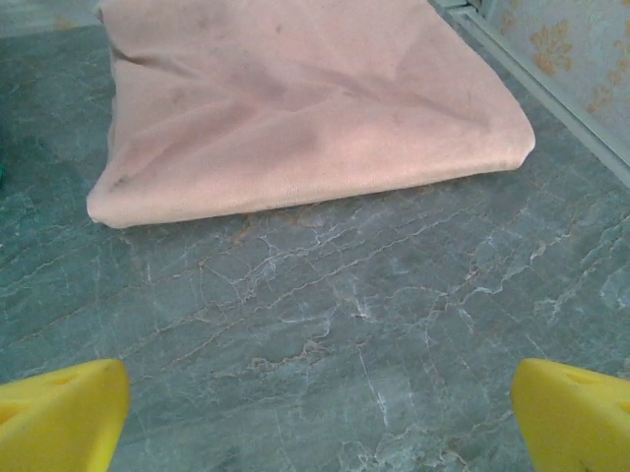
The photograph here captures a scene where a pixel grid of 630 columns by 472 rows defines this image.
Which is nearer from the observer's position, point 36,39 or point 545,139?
point 545,139

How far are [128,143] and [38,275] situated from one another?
8.0 cm

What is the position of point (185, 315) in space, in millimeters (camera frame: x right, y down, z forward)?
(-61, 38, 176)

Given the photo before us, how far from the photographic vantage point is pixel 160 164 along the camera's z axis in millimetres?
187

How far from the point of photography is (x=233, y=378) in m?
0.159

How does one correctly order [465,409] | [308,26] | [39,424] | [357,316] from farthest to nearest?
[308,26] > [357,316] > [465,409] > [39,424]

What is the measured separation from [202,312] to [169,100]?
12.5 cm

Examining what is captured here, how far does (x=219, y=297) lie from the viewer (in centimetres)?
18.1

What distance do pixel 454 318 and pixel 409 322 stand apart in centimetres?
2.0

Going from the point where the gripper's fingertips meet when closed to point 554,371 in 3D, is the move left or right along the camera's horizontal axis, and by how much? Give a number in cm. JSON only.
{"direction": "right", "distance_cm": 5.0}

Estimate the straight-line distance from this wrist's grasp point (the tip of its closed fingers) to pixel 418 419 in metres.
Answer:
0.077

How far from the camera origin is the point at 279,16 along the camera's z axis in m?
0.280

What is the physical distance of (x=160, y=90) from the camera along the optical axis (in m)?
0.226

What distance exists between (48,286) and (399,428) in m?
0.175

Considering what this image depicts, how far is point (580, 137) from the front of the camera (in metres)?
0.262

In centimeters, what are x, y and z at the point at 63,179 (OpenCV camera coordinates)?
(-15.4, -3.2, 22.9)

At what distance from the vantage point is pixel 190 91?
0.226 meters

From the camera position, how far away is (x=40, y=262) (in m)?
0.195

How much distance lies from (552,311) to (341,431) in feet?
0.358

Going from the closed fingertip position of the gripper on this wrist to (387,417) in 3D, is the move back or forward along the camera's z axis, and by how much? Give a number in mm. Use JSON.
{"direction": "forward", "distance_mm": 56}

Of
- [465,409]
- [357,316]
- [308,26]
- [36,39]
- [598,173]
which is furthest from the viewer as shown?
[36,39]

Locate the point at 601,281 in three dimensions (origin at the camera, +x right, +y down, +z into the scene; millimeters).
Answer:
(135, 23, 181)

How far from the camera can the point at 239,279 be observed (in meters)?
0.187

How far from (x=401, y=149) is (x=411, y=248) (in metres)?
0.050

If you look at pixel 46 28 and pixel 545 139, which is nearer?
pixel 545 139

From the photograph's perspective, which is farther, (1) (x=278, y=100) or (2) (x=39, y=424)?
(1) (x=278, y=100)

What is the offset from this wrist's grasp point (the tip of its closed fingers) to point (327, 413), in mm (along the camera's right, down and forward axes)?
(3, 36, 57)
